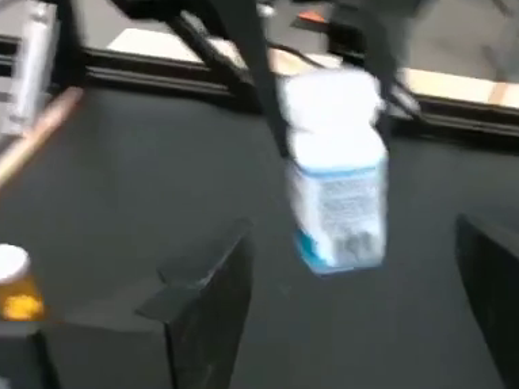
Tip to tip, the white bottle measures about 8.7 cm.
To fit around the white bottle, the fingers should spread 4.3 cm.
Along the camera's viewing axis, the white bottle is 17.6 cm out.
